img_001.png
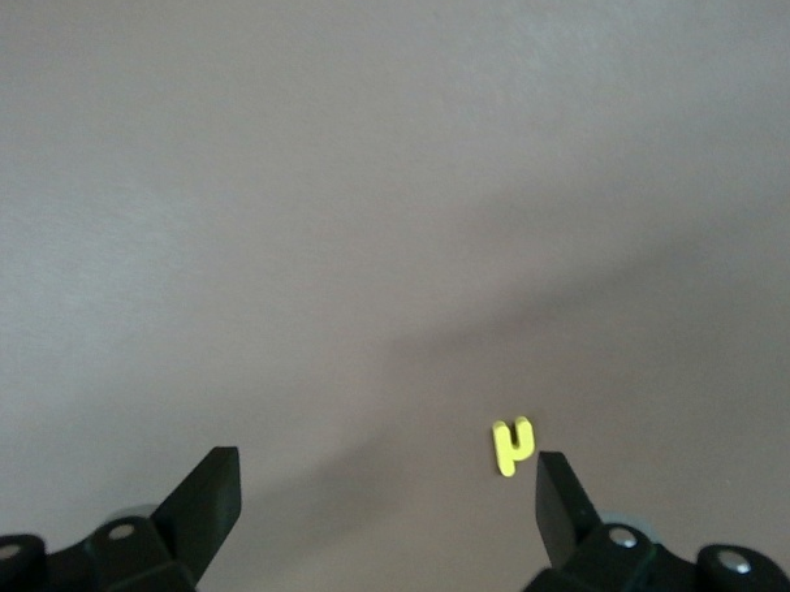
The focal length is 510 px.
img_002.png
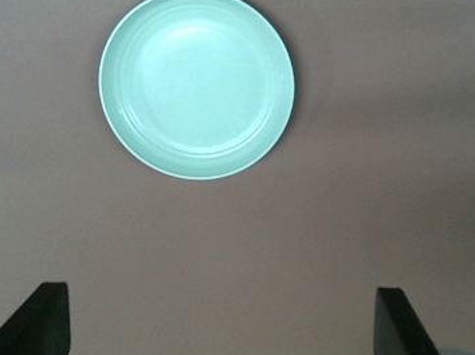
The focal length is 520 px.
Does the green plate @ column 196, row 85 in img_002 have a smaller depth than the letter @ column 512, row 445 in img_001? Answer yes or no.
No
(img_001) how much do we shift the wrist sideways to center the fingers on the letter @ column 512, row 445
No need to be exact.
3 inches right
